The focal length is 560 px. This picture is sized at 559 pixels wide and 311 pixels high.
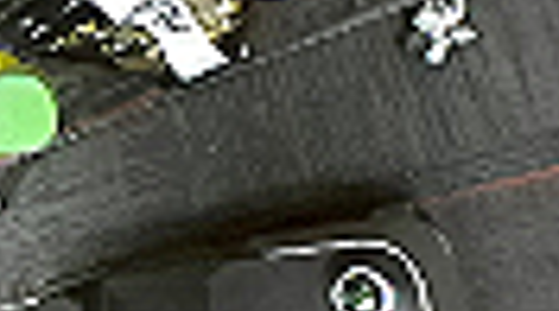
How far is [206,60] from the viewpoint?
66.8cm

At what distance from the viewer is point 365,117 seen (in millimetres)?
853

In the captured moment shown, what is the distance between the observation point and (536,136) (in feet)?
2.569

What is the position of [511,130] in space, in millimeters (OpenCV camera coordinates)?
(299, -34, 793)

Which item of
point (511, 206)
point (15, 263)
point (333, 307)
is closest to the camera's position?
point (333, 307)

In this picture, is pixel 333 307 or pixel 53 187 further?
pixel 53 187

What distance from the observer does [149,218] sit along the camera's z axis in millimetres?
960

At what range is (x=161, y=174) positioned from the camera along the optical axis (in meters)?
0.956

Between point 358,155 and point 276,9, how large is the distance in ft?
0.867

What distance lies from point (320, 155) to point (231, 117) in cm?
16.2

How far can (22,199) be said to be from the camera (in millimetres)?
1055

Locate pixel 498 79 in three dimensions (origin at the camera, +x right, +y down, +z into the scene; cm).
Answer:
(28.7, -10.3, 80.1)

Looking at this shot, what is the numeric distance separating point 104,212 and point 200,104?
0.895 feet

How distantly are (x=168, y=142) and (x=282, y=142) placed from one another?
0.682ft

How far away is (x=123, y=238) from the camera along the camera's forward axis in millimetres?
975

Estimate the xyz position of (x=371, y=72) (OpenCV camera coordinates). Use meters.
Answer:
(0.132, -0.123, 0.854)

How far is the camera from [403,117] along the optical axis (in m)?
0.837

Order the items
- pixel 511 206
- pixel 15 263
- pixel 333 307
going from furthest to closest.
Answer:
pixel 15 263 → pixel 511 206 → pixel 333 307

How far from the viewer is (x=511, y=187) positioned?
78.8 centimetres

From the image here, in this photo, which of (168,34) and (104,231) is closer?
(168,34)

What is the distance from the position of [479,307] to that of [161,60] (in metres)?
0.529

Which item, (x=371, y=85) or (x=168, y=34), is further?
(x=371, y=85)

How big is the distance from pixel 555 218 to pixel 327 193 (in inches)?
11.44
